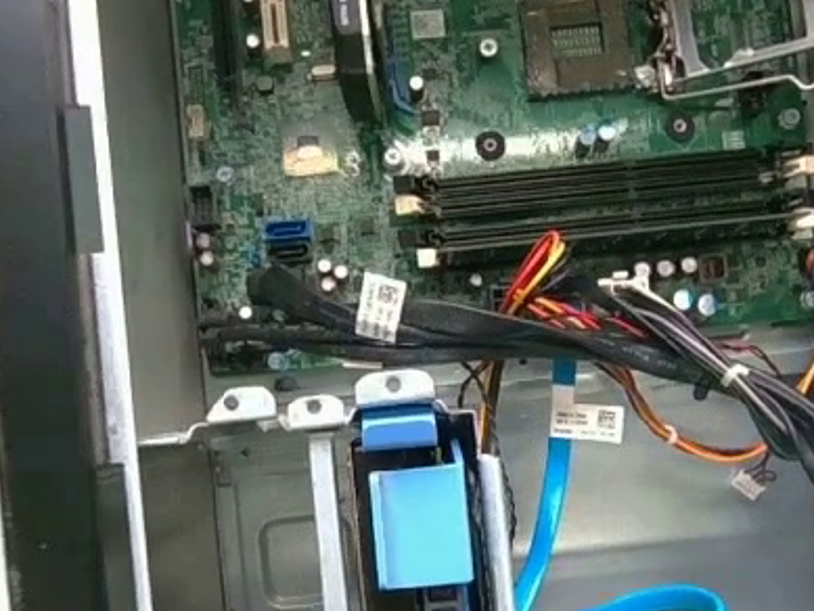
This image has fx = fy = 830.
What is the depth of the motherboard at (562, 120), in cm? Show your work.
Actual size ≈ 24.3 cm
Opposite edges: (185, 120), (806, 120)
Apparent size = 806 − 185 = 621 px
Depth = focal length × actual size / apparent size = 830 × 24.3 / 621 = 32.5 cm
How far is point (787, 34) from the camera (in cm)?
32.2
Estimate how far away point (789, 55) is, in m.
0.305
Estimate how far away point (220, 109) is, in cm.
32.8
